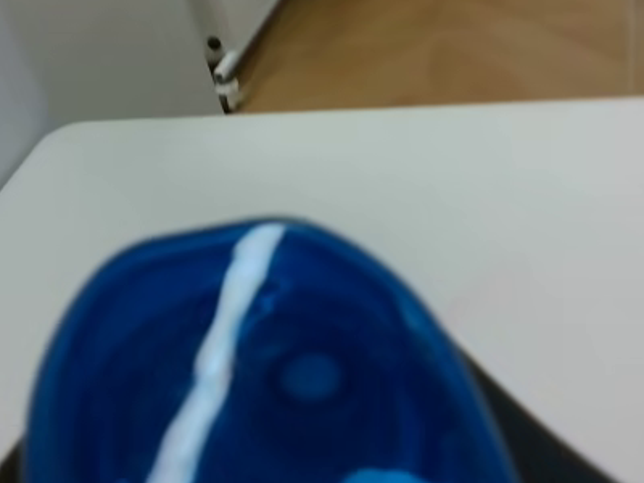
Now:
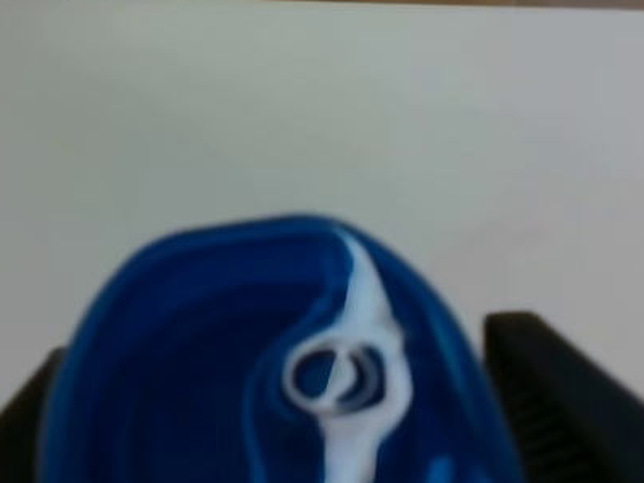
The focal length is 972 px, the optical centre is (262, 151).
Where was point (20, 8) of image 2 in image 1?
[168, 127]
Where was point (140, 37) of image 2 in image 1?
[253, 145]
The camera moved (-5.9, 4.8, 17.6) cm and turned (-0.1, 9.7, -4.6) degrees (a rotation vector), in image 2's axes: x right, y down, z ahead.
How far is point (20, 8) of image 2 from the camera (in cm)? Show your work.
Match in image 1: (168, 127)
Lens distortion: small
Without the rotation = (168, 127) rotated by (0.1, -9.7, 4.6) degrees = (0, 110)
Disparity in y = 110 − 8 = 102 px
Pixels from centre = 110 − 151 = -41 px
Depth = (focal length × move down − pixels from centre × move ahead) / disparity = (972 × 4.8 − (-41) × 17.6) / 102 = (4665.6 − (-721.6)) / 102 = 5387.2 / 102 = 52.8 cm
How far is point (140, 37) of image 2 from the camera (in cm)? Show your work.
Match in image 1: (253, 145)
Lens distortion: small
Without the rotation = (253, 145) rotated by (0.1, -9.7, 4.6) degrees = (87, 136)
Disparity in y = 136 − 37 = 99 px
Pixels from centre = 136 − 151 = -15 px
Depth = (focal length × move down − pixels from centre × move ahead) / disparity = (972 × 4.8 − (-15) × 17.6) / 99 = (4665.6 − (-264)) / 99 = 4929.6 / 99 = 49.8 cm
